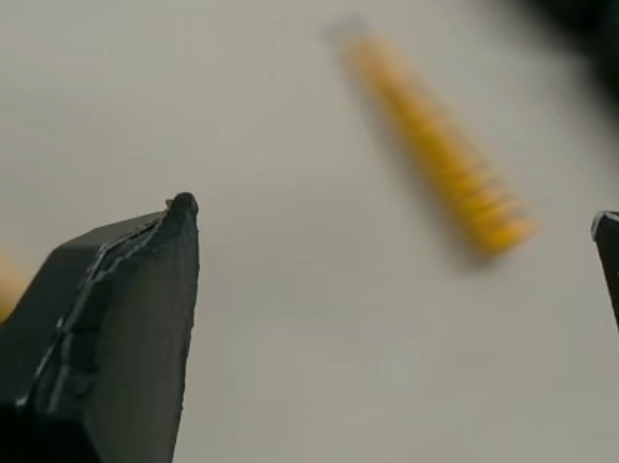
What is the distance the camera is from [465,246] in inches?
7.37

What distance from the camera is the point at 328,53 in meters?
0.24

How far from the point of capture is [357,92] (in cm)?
22.6

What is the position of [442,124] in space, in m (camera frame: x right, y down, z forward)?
(0.050, -0.040, 0.218)

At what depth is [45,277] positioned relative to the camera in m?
0.07

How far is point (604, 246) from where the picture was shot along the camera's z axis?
0.09 metres

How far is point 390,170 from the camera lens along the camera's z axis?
8.07 inches

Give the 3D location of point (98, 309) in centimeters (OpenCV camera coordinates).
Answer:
(-2.2, 0.8, 6.3)

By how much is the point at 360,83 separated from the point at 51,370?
0.626ft

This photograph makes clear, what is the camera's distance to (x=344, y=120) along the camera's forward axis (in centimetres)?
21.7

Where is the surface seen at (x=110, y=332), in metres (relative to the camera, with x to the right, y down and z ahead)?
(-0.021, 0.011, 0.063)

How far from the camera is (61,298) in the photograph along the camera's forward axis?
65 millimetres

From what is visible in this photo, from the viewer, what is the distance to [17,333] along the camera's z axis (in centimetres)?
6.1
